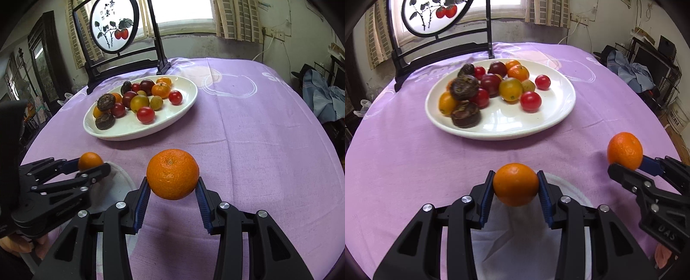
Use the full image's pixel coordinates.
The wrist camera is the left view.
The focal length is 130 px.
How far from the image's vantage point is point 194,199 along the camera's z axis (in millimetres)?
143

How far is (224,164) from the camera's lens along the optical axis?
165mm

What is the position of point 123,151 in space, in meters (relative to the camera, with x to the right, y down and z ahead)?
(-0.082, 0.008, 0.208)

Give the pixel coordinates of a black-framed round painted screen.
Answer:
(114, 25)

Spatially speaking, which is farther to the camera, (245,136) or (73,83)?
(73,83)

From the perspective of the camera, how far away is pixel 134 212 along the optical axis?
0.074 metres

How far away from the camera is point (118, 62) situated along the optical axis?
38.58 inches

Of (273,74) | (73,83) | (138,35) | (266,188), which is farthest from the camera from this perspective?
(73,83)

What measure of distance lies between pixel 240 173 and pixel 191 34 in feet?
3.489

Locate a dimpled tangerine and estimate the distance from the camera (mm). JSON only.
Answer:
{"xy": [172, 174], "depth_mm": 100}

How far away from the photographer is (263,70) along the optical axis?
0.347 meters

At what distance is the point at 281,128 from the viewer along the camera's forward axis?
180 millimetres

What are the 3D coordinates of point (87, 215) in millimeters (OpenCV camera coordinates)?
(-53, 43, 61)

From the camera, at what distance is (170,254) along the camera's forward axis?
0.104 m

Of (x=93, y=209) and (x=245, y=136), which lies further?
(x=245, y=136)

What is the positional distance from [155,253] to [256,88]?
0.389m

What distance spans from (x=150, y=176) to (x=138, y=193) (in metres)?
0.018

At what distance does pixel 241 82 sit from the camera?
298 millimetres

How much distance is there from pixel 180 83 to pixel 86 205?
31.3 centimetres

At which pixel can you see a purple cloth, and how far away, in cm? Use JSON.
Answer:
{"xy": [258, 129], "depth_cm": 19.0}
